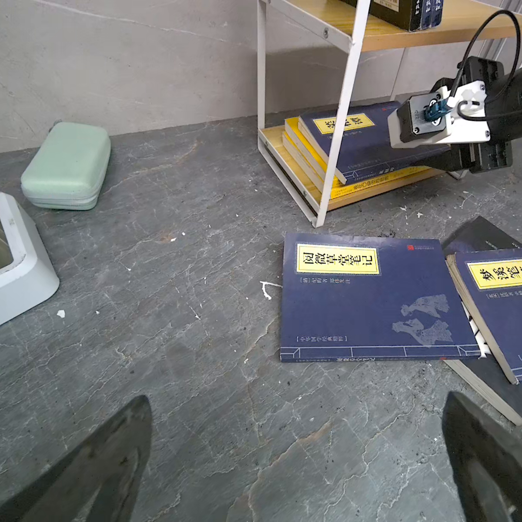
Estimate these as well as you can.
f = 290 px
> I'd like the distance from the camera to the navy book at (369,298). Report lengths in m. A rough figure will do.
0.31 m
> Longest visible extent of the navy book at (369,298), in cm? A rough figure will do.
19 cm
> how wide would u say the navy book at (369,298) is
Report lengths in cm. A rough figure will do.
13 cm
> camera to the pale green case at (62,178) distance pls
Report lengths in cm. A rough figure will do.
36 cm
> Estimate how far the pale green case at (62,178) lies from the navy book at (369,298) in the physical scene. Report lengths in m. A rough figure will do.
0.39 m
